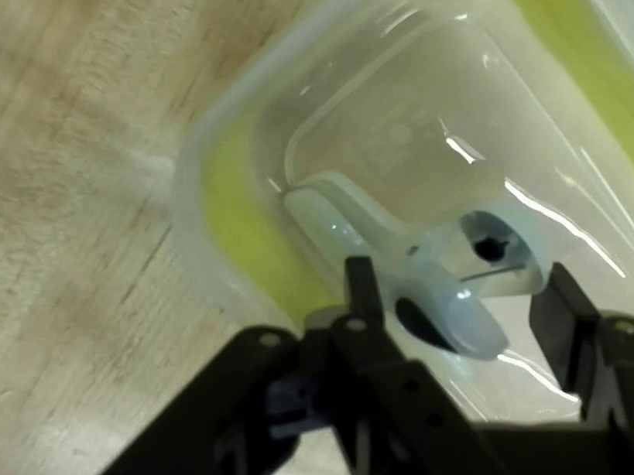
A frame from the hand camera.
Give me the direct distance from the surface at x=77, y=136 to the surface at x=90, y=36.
1.2 inches.
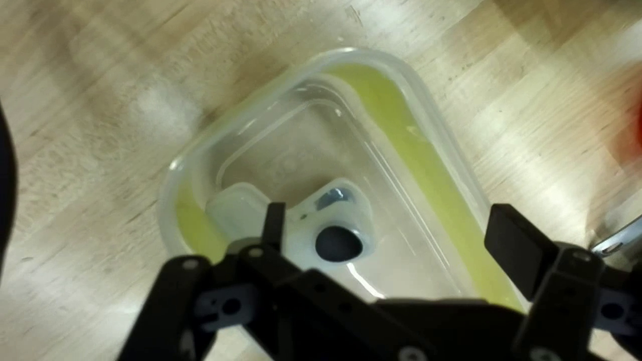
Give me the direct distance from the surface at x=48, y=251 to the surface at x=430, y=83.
8.8 inches.
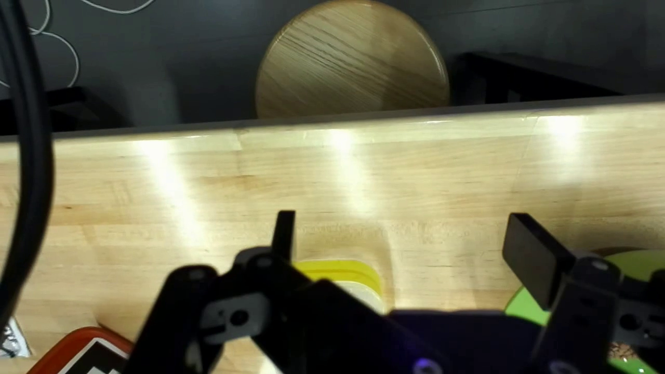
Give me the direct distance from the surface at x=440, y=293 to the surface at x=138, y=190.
13.1 inches.
